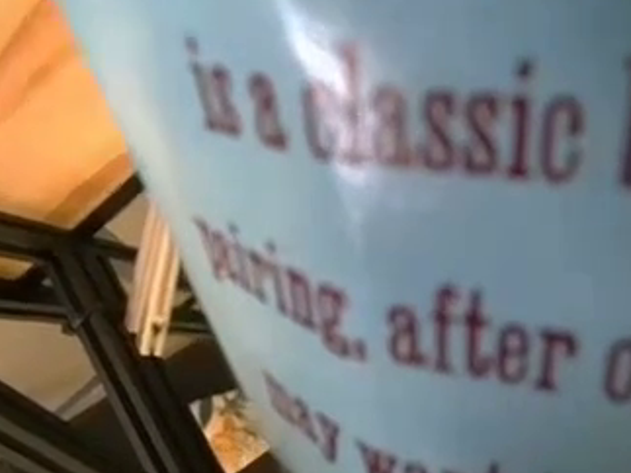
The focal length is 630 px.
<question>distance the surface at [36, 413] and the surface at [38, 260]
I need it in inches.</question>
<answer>Roughly 5.3 inches.</answer>
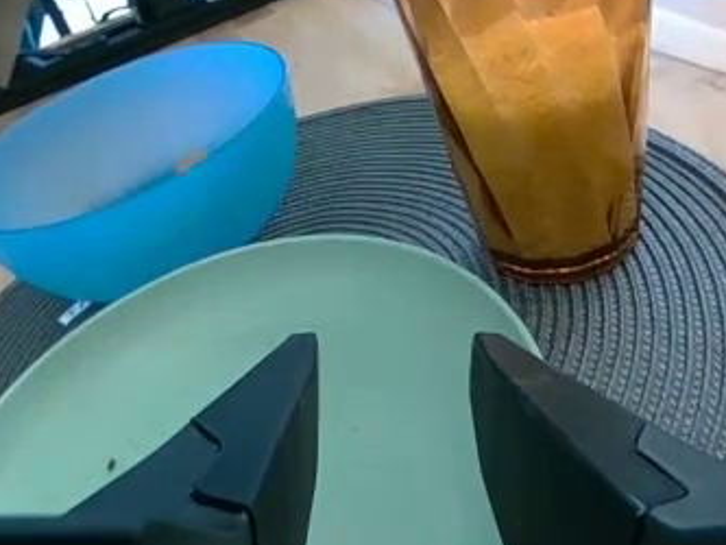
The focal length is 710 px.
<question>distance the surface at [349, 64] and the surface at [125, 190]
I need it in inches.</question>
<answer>Roughly 7.1 inches.</answer>
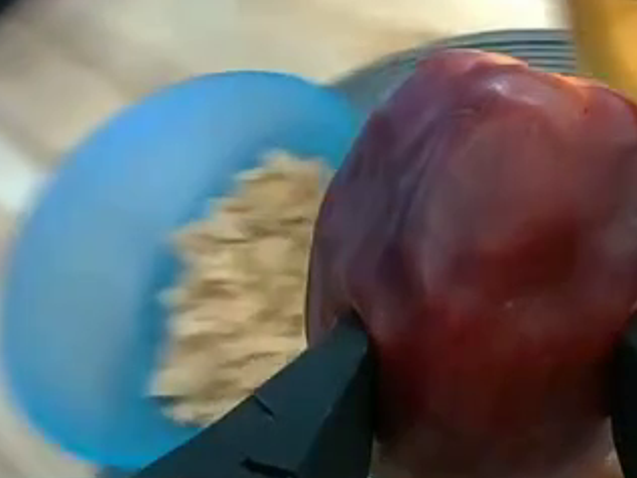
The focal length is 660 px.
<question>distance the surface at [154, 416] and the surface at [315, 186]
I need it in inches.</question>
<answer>Roughly 4.9 inches.</answer>
